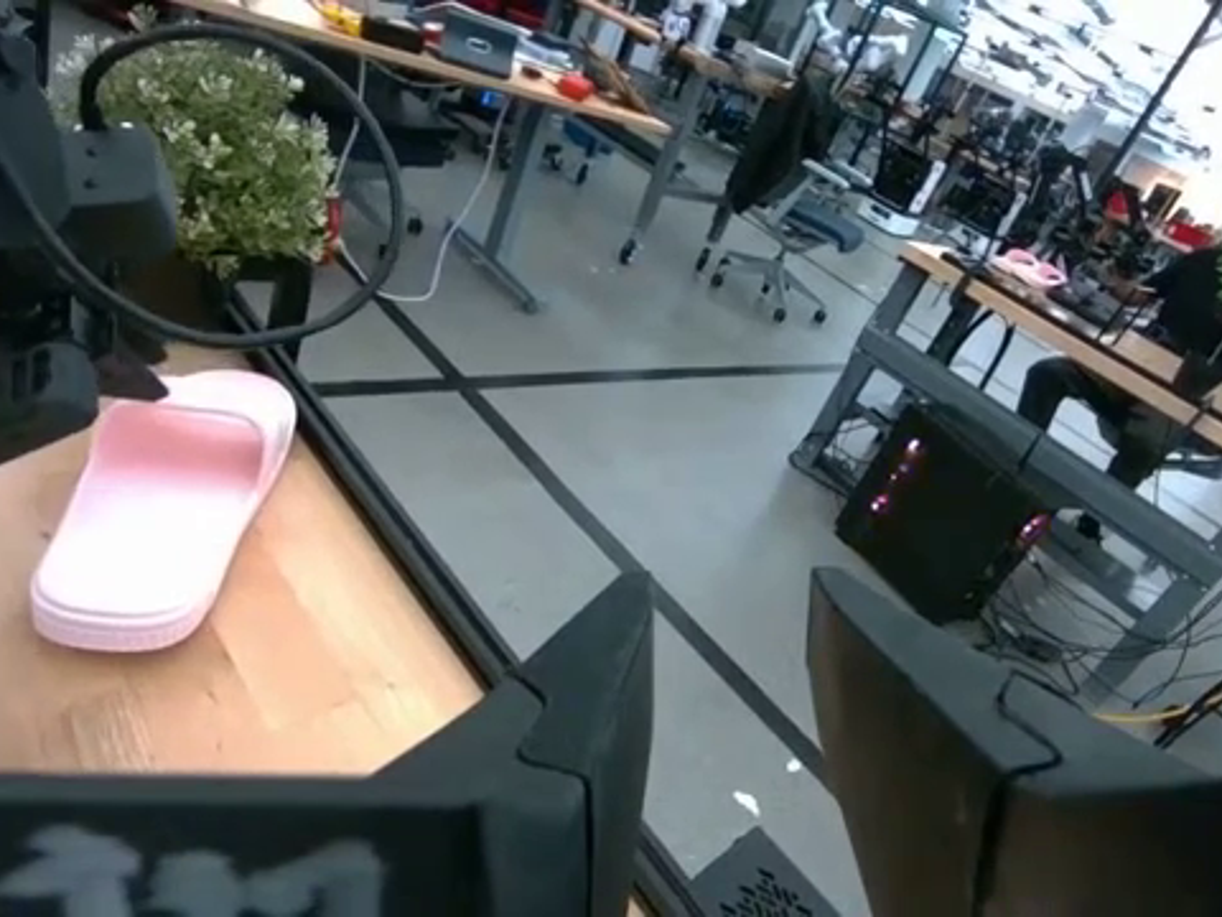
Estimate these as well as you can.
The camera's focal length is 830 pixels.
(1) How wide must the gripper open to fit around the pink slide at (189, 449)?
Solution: Something like 8.9 centimetres.
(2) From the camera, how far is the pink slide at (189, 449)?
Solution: I'd estimate 47.7 centimetres.
